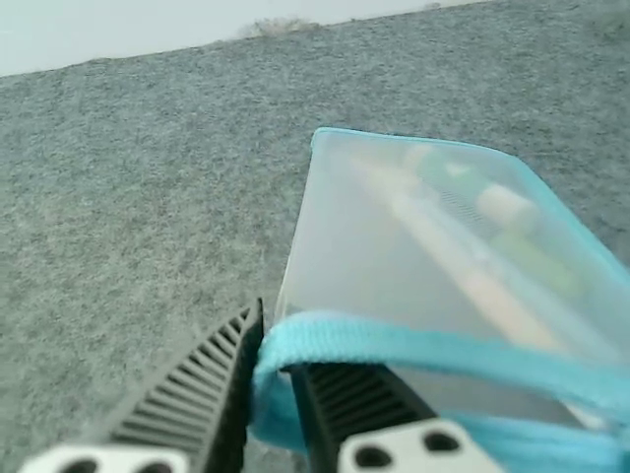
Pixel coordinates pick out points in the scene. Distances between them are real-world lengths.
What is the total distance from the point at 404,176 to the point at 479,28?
21.6 centimetres

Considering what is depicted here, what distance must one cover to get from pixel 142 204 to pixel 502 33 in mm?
328

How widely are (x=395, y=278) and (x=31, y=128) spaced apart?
29.8cm

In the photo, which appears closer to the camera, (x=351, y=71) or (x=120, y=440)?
(x=120, y=440)

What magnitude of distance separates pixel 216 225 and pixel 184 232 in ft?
0.061

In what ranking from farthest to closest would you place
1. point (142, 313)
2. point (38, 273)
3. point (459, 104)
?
1. point (459, 104)
2. point (38, 273)
3. point (142, 313)

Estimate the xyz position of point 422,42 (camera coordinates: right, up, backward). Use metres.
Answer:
(0.093, 0.166, -0.381)

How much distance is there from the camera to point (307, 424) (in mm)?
97

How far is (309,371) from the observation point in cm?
10.4

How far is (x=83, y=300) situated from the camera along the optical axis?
23.5 centimetres

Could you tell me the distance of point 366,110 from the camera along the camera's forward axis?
1.072 feet

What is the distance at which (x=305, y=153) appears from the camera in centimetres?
30.0

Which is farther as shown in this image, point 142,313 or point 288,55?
point 288,55

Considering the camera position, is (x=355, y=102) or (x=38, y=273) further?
(x=355, y=102)

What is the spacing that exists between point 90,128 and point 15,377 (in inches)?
7.64

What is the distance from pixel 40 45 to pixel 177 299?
0.948 ft

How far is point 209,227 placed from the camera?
0.263 m

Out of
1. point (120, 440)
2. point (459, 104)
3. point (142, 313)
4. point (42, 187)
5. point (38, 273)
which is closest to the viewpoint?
point (120, 440)

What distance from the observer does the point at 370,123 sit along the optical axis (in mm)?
317

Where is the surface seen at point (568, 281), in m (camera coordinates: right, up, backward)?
(0.121, -0.021, -0.212)

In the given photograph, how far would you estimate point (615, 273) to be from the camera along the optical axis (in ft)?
0.712

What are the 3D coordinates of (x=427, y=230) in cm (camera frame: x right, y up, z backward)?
(5.9, 0.4, -23.1)

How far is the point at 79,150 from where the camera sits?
1.039ft
